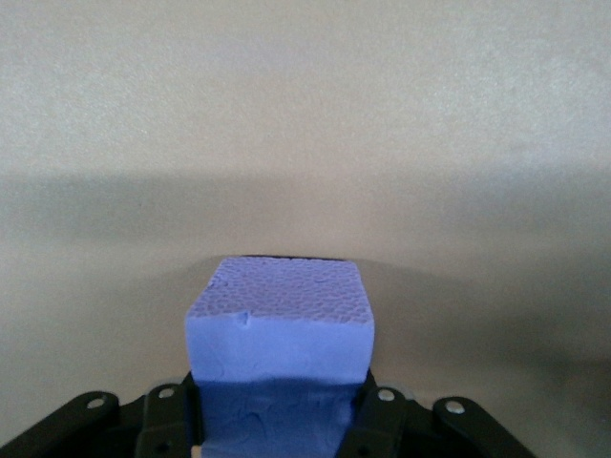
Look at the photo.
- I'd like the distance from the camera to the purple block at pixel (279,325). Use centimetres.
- 11.2 centimetres.
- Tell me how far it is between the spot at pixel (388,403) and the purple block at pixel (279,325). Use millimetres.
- 40 millimetres.
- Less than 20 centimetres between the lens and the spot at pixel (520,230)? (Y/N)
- Y.
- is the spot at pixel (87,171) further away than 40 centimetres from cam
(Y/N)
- N.
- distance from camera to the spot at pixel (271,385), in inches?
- 4.6 inches.
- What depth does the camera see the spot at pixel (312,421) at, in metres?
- 0.121 metres.
